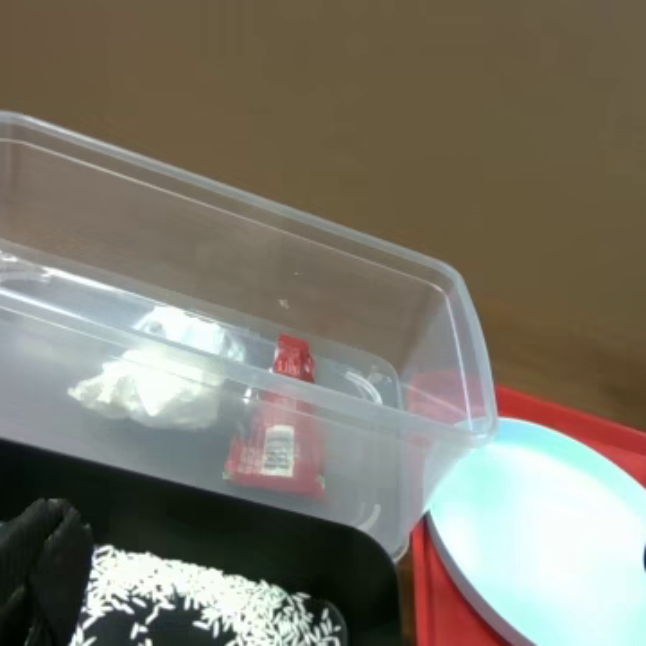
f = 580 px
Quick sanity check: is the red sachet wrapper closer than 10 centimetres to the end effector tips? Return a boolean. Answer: false
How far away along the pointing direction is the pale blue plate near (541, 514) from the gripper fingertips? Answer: 20.9 centimetres
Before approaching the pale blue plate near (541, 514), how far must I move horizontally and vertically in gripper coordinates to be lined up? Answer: 10.9 centimetres right, 19.9 centimetres down
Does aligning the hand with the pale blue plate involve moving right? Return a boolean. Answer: true
